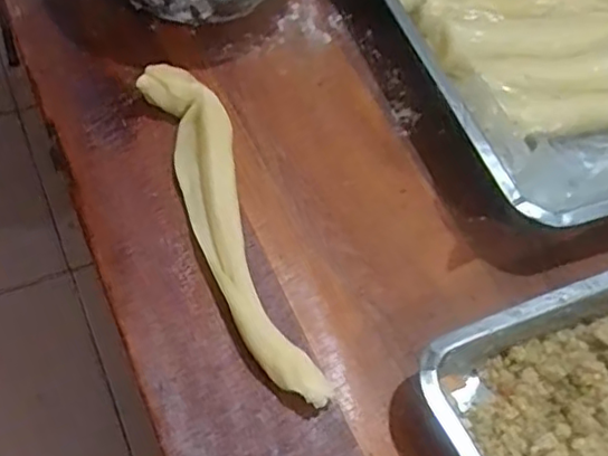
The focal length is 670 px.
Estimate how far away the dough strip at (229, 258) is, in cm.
50.3
